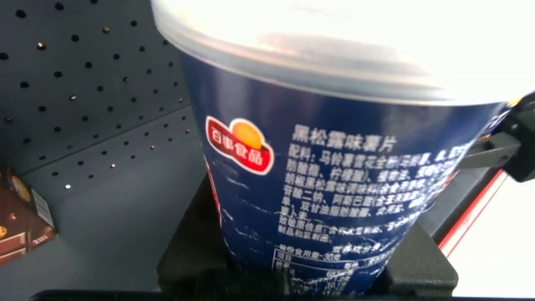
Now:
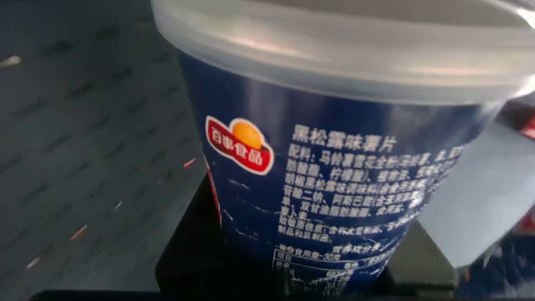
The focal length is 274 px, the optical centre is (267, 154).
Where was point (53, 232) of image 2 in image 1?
[119, 95]
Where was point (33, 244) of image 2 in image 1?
[107, 99]
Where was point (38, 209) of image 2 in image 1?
[114, 72]
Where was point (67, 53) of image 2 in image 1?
out of view
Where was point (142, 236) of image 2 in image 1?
[170, 124]
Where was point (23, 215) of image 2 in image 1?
[106, 73]
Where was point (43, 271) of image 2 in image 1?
[108, 124]
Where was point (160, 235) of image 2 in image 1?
[182, 129]
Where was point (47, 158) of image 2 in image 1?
[126, 35]
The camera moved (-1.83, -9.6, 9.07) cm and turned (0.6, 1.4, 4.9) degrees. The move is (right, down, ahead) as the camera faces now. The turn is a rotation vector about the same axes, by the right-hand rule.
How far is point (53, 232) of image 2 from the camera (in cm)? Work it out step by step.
Same point in image 1: (119, 95)
Lens distortion: small
Without the rotation = (119, 95) rotated by (-0.6, -1.4, -4.9) degrees = (106, 110)
Parallax in y = 110 - 232 = -122 px
Pixels from centre = 110 - 154 = -44 px
Depth = (focal length * move down - pixels from centre * move ahead) / parallax = (274 * (-9.6) - (-44) * 9.07) / (-122) = (-2630.4 - (-399.08)) / (-122) = -2231.32 / (-122) = 18.3 cm
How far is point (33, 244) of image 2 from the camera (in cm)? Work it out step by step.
Same point in image 1: (107, 99)
Lens distortion: small
Without the rotation = (107, 99) rotated by (-0.6, -1.4, -4.9) degrees = (94, 116)
Parallax in y = 116 - 244 = -128 px
Pixels from centre = 116 - 154 = -38 px
Depth = (focal length * move down - pixels from centre * move ahead) / parallax = (274 * (-9.6) - (-38) * 9.07) / (-128) = (-2630.4 - (-344.66)) / (-128) = -2285.74 / (-128) = 17.9 cm
